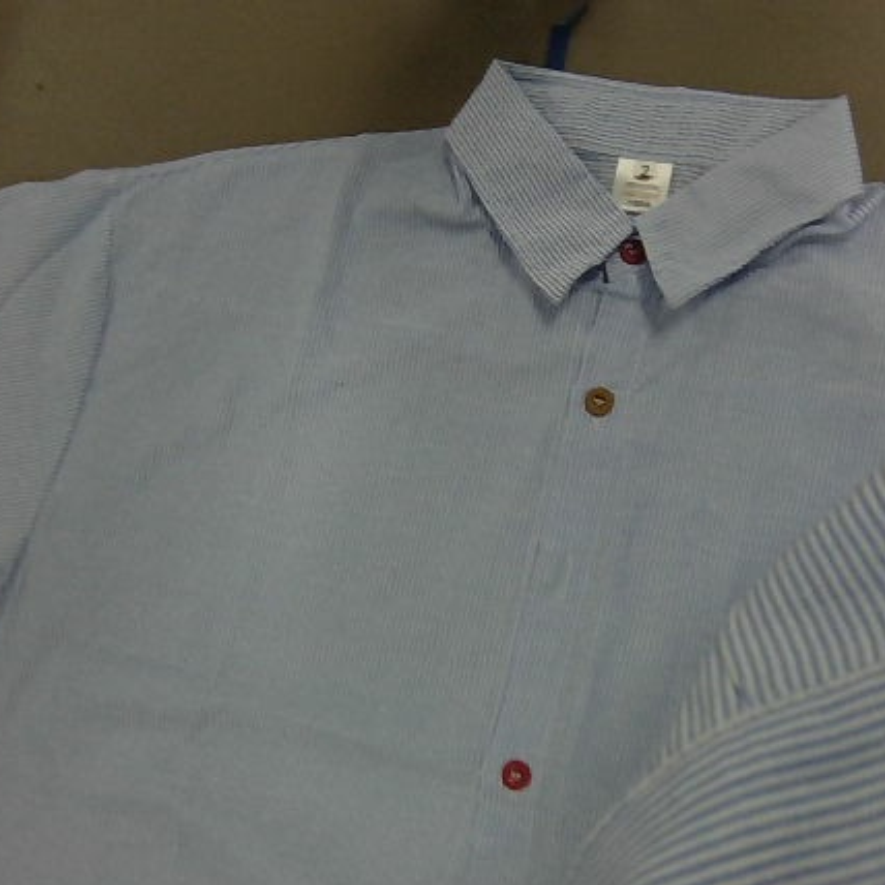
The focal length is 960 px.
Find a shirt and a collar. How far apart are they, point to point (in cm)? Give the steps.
Shirt: at (497, 573), depth ≈ 43.0 cm
Collar: at (776, 160), depth ≈ 42.6 cm
Difference across the image ≈ 22.3 cm
Depth difference = 43.0 - 42.6 = 0.4 cm
Distance = sqrt(difference across the image^2 + depth difference^2) = sqrt(22.3^2 + 0.4^2) = 22.3 cm
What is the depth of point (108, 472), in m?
0.471
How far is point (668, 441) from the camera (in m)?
0.424
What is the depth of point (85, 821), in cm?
45.2
